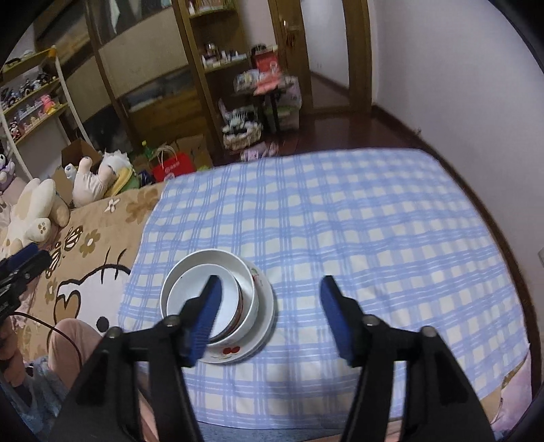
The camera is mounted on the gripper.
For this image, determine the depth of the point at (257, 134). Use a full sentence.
The estimated depth of the point at (257, 134) from the camera is 1375 mm.
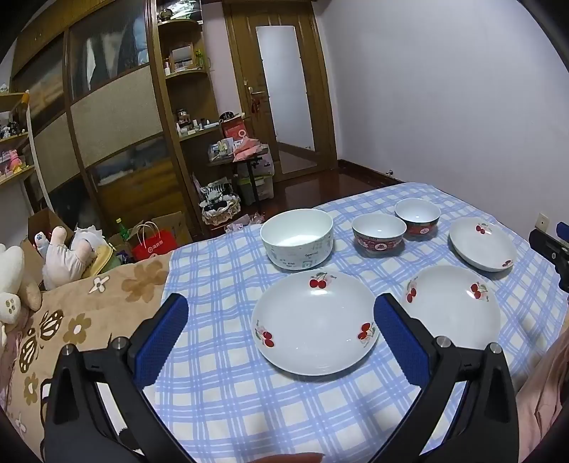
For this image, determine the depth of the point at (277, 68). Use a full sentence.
The estimated depth of the point at (277, 68) from the camera is 1692 mm.
